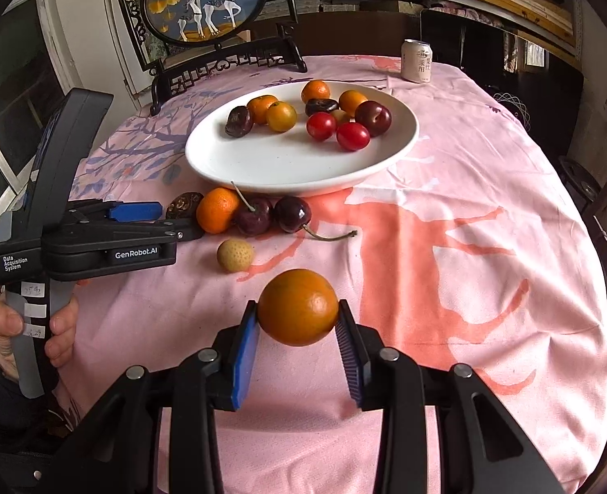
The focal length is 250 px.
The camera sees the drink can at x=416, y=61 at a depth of thirty-five centimetres.
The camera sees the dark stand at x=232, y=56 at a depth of forty-seven centimetres.
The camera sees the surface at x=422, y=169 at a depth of twenty-two centimetres.
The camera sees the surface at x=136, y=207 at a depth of twenty centimetres.
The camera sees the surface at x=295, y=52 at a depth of forty-six centimetres.
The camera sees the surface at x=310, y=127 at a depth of twenty-four centimetres.
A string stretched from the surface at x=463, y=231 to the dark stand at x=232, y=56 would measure sixty-three centimetres.
